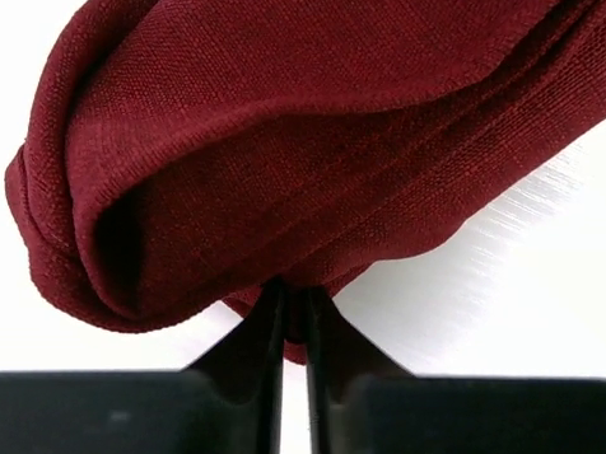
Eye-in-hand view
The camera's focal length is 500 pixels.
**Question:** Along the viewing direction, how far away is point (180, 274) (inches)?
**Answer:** About 4.9 inches.

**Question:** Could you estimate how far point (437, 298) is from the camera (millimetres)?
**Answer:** About 144 millimetres.

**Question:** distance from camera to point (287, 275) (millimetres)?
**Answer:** About 134 millimetres.

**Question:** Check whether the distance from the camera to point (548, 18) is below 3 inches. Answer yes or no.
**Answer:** No.

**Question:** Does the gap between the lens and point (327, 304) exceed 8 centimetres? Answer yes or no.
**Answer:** Yes.

